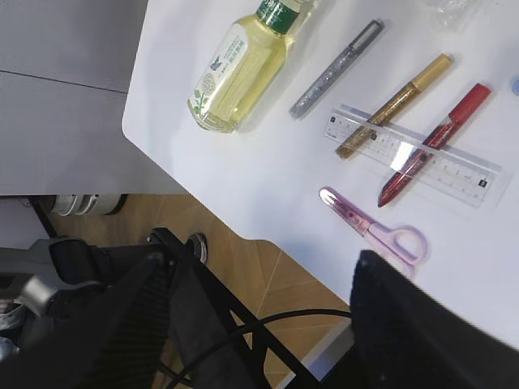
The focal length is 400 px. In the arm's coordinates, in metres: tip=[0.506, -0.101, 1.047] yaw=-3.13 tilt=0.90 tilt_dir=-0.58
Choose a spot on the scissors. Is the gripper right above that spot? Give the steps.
Scissors: pixel (384, 239)
Spot straight below the gripper: (501, 216)
Offset right in the picture ≈ -0.096 m
Offset up in the picture ≈ -0.026 m
Picture right, in the arm's axes = (cos(yaw), sin(yaw)) = (cos(-3.13), sin(-3.13)) = (-1.000, -0.012)
Picture up, in the arm's axes = (-sin(yaw), cos(yaw)) = (0.012, -1.000)
Move = offset right × picture right + offset up × picture up = -0.096 × (-1.000, -0.012) + (-0.026) × (0.012, -1.000) = (0.096, 0.027) m
Target = tip + move = (0.506, -0.101) + (0.096, 0.027) = (0.602, -0.074) m
Length of the move = √(0.096² + 0.027²) = 0.100 m
Lined up (within 0.02 m)? 0.100 ≥ 0.02, so no
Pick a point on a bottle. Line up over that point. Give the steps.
Bottle: pixel (251, 56)
Spot straight below the gripper: (501, 216)
Offset right in the picture ≈ -0.227 m
Offset up in the picture ≈ 0.170 m
Picture right, in the arm's axes = (cos(yaw), sin(yaw)) = (cos(-3.13), sin(-3.13)) = (-1.000, -0.012)
Picture up, in the arm's axes = (-sin(yaw), cos(yaw)) = (0.012, -1.000)
Move = offset right × picture right + offset up × picture up = -0.227 × (-1.000, -0.012) + 0.170 × (0.012, -1.000) = (0.229, -0.167) m
Target = tip + move = (0.506, -0.101) + (0.229, -0.167) = (0.735, -0.268) m
Length of the move = √(0.229² + (-0.167)²) = 0.283 m
Already lined up (within 0.02 m)? 0.283 ≥ 0.02, so no
